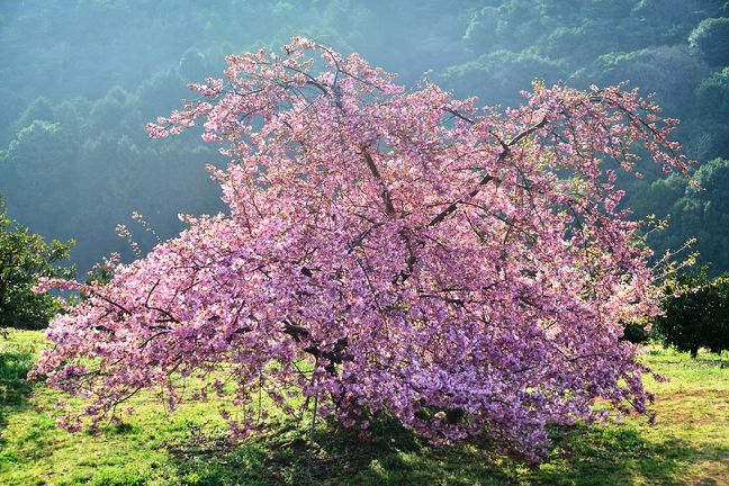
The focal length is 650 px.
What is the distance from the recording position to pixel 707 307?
21.7 meters

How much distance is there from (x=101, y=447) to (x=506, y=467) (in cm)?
708

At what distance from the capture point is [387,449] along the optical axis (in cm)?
1072

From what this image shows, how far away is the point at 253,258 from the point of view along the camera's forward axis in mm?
8164

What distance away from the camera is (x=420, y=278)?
31.2ft

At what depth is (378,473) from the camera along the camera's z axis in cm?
970

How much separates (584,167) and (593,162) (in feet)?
0.52

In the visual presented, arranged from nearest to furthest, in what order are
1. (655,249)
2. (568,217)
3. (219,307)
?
1. (219,307)
2. (568,217)
3. (655,249)

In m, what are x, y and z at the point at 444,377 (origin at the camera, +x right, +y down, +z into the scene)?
(1.00, 1.68, 8.06)

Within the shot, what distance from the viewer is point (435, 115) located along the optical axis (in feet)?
34.5

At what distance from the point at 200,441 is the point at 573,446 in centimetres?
669

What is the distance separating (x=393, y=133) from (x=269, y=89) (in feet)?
7.94

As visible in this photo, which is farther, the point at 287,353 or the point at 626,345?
the point at 626,345

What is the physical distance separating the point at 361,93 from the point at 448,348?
4.47 metres

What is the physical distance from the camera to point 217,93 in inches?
414

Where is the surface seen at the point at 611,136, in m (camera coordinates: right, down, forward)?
(4.03, -1.74, 10.55)

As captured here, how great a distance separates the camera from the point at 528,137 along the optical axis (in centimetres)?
1067

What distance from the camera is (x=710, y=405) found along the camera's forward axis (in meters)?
13.3

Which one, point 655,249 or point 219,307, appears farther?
point 655,249

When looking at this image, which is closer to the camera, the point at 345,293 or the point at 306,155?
the point at 345,293

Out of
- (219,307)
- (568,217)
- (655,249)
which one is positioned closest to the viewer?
(219,307)

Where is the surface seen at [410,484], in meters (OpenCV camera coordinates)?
(0.65, 3.46, 9.28)

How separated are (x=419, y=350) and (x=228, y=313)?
9.77ft
